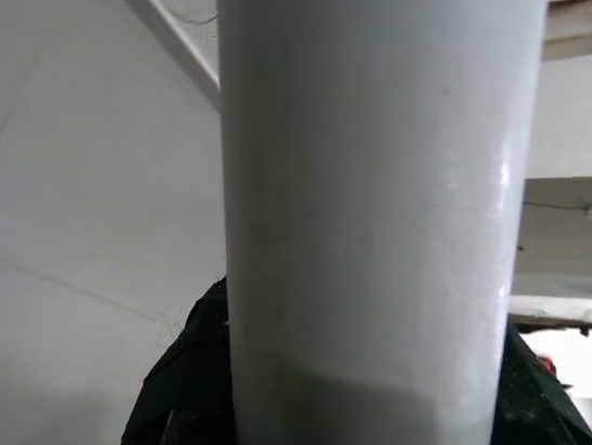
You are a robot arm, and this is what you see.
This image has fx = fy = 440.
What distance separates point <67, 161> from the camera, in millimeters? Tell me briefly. In this image, the depth of point <67, 161> is roughly 904 mm.
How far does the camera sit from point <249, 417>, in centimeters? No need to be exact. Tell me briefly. Along the camera's viewing axis, point <249, 417> is 6 cm out.
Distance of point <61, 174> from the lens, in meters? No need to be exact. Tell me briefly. Looking through the camera, point <61, 174> is about 0.89 m away.
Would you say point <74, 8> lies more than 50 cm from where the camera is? Yep.
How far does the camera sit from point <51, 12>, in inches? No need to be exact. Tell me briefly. Point <51, 12> sits 35 in from the camera.
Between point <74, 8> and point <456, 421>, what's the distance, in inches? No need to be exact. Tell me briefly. The segment joining point <74, 8> and point <456, 421> has a length of 43 in.
